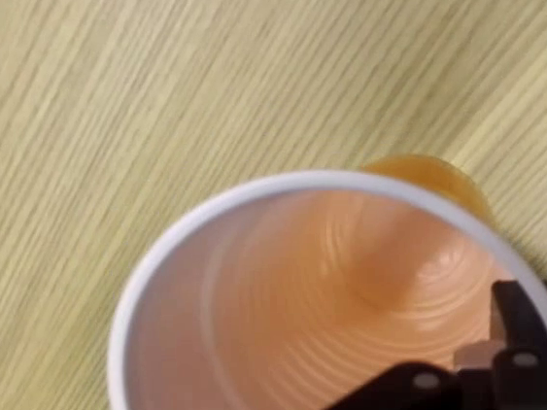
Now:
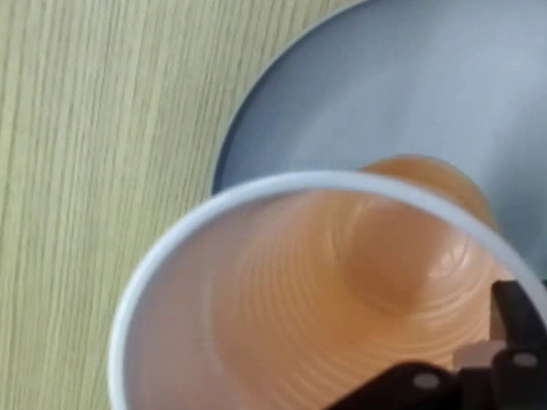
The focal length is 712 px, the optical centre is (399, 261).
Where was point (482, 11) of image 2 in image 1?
hidden
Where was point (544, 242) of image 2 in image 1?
out of view
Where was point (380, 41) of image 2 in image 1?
hidden
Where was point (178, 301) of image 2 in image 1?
moved
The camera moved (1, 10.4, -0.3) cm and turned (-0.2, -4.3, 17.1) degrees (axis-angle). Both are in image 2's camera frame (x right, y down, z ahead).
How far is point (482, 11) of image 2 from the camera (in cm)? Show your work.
Match in image 1: hidden, so can't triangulate
Depth by eye ≈ 31.9 cm
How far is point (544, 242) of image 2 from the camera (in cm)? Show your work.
Match in image 1: out of view, so can't triangulate
Depth by eye ≈ 36.1 cm
